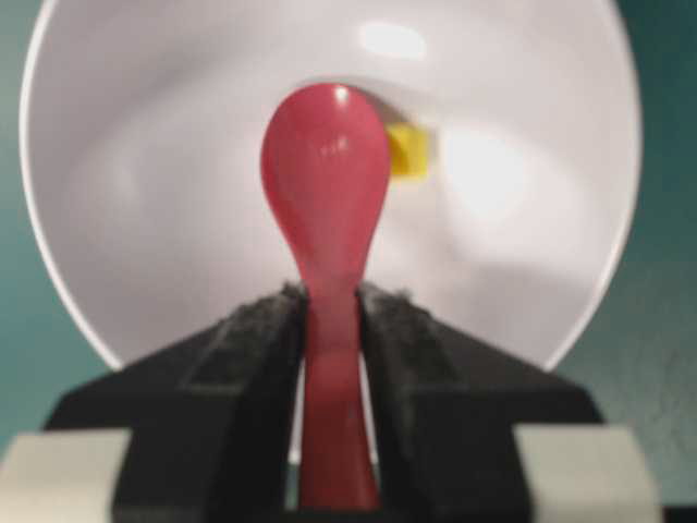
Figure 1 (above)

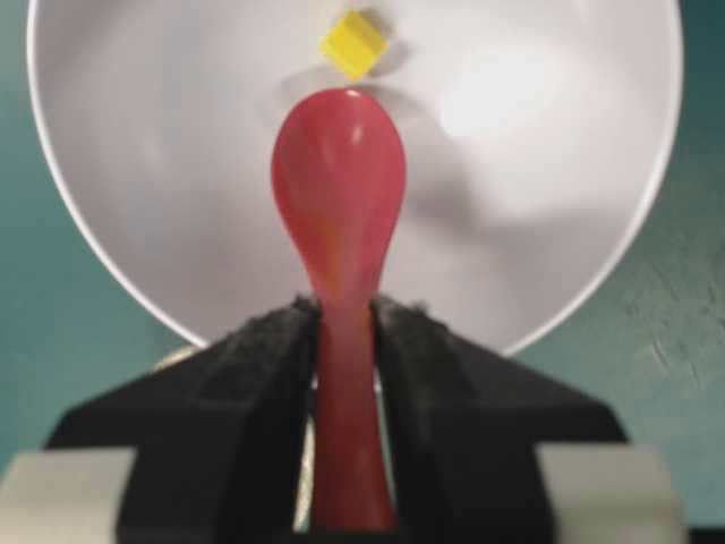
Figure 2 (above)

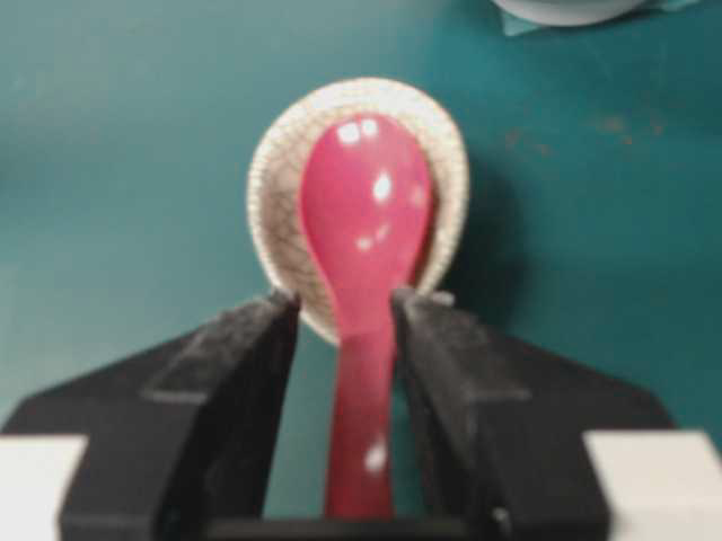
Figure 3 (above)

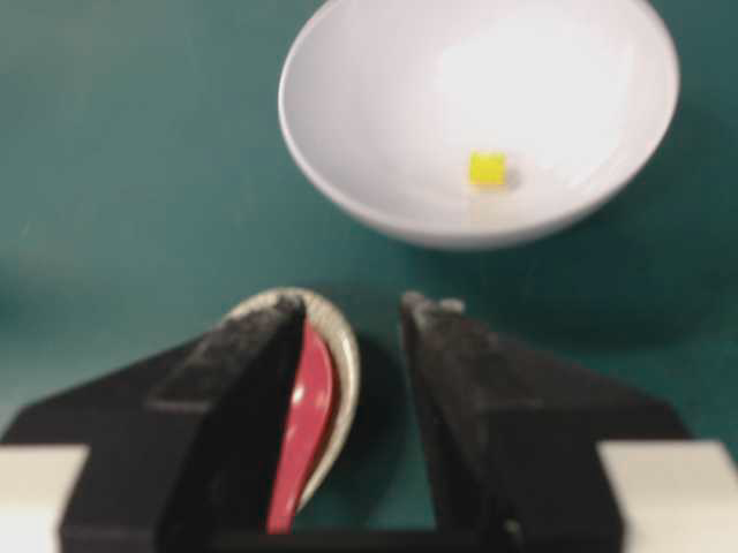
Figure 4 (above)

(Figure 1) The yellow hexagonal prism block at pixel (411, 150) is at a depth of 8.9 inches.
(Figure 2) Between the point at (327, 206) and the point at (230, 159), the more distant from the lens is the point at (230, 159).
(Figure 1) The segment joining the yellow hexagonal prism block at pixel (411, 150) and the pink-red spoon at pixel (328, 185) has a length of 2.2 inches.
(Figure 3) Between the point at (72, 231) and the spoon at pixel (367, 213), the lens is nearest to the spoon at pixel (367, 213).
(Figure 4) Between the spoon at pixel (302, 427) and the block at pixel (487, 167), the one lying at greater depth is the block.
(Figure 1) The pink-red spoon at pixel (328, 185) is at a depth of 7.0 inches.
